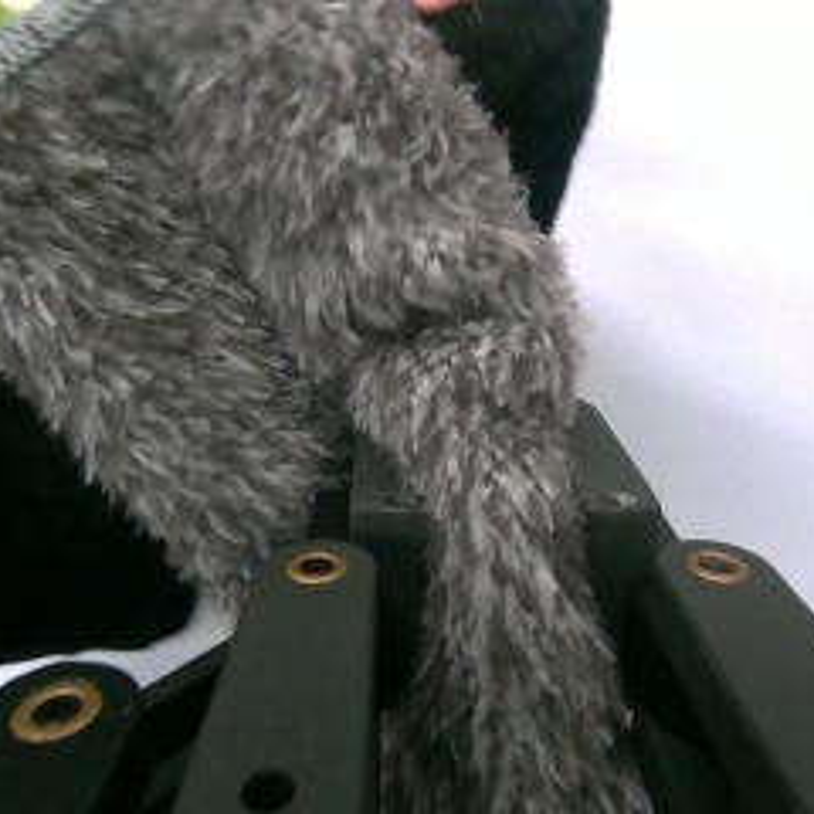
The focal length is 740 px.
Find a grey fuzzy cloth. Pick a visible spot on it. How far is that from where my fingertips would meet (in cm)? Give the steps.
Where the fingertips would meet: pixel (470, 449), depth: about 11.2 cm
Grey fuzzy cloth: pixel (201, 208), depth: about 11.2 cm
Ahead = object depth - fingertip depth = 11.2 - 11.2 = 0.0 cm
Right of the fingertips: about -4.1 cm
Down from the fingertips: about -3.7 cm
Total distance = sqrt(ahead^2 + right^2 + down^2) = sqrt(0.0^2 + (-4.1)^2 + (-3.7)^2) = 5.5 cm
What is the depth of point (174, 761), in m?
0.063
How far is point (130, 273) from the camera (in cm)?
10.9
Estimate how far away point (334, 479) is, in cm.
9.7
